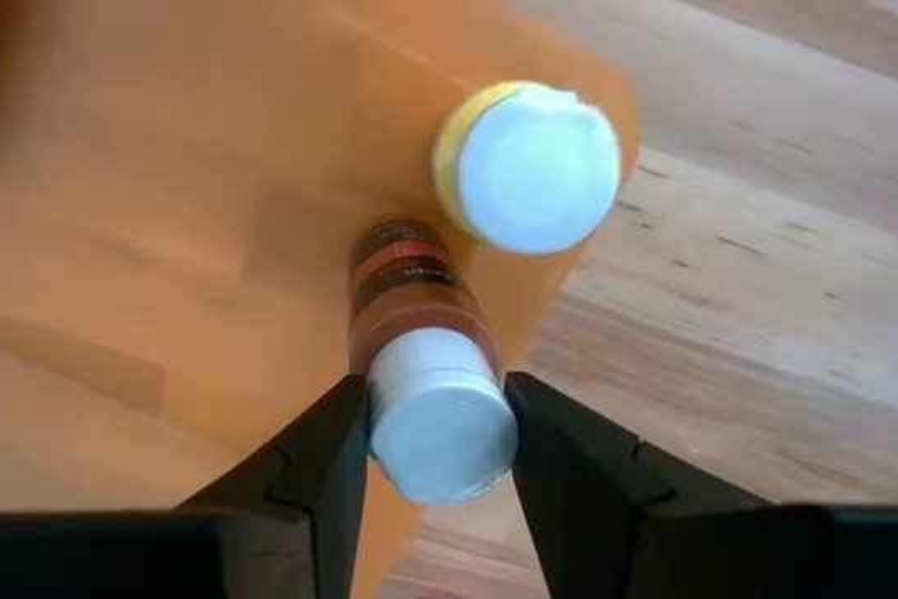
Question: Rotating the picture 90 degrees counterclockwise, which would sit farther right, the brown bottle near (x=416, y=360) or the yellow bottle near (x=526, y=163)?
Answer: The brown bottle

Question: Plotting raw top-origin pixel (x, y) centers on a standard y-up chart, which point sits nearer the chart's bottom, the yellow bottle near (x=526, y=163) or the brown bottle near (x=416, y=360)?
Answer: The yellow bottle

